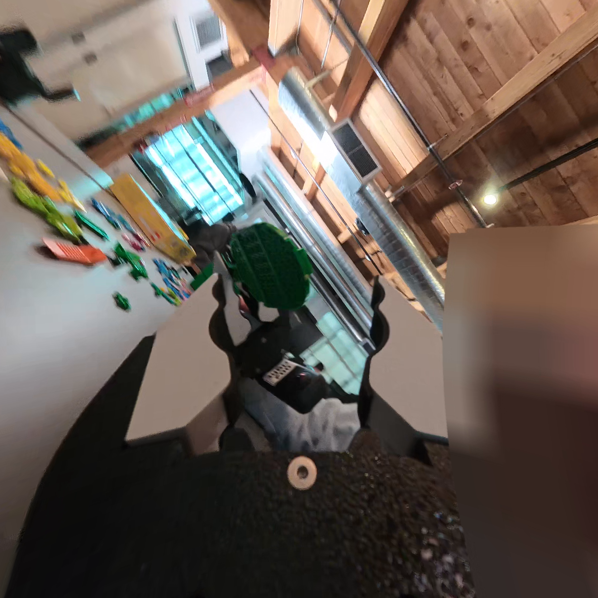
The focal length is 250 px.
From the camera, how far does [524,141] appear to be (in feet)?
6.924

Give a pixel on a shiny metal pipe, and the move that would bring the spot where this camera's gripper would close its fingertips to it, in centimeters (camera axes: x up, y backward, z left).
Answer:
(404, 226), offset (83.7, -280.1, -124.4)

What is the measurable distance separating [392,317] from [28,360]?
0.170m

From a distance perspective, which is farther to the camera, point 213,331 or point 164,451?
point 213,331

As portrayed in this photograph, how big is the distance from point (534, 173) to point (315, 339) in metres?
3.377

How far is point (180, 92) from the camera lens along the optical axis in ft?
15.248

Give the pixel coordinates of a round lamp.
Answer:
[489, 199]

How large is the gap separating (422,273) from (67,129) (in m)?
5.646

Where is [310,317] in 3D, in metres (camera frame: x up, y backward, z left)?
(-0.319, -4.389, -0.193)

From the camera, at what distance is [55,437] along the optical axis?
0.108 metres

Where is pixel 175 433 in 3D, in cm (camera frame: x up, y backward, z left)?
(-3.2, -6.0, 3.0)

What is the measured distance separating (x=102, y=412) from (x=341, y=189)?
3.446 m

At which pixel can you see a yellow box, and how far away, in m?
(145, 216), 0.646 m

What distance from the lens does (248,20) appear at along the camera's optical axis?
3.406 metres

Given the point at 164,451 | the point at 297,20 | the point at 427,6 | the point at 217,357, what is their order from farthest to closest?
the point at 297,20, the point at 427,6, the point at 217,357, the point at 164,451

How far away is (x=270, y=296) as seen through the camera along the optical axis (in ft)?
0.617

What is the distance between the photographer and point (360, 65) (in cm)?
251.5

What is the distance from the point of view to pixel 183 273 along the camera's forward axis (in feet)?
2.504

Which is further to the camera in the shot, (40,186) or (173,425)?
(40,186)

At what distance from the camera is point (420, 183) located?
3208mm
